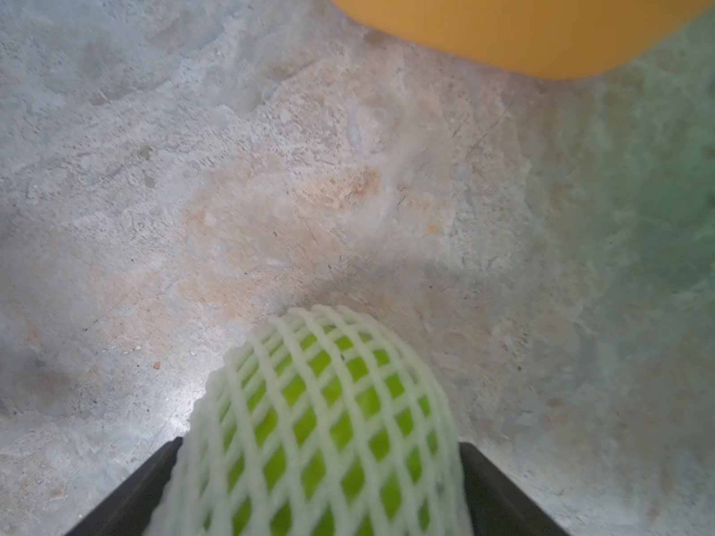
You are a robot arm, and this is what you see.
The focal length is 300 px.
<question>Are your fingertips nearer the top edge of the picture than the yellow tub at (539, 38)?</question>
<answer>No.</answer>
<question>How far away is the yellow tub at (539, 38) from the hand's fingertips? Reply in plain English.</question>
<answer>Straight-line range from the fingertips to the yellow tub at (539, 38): 14.4 cm.</answer>
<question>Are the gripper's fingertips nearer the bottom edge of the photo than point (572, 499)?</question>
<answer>No.</answer>
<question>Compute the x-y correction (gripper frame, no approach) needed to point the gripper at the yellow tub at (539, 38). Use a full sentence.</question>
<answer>The in-plane displacement from the gripper axis to the yellow tub at (539, 38) amounts to 7.1 cm to the right and 11.1 cm up.</answer>
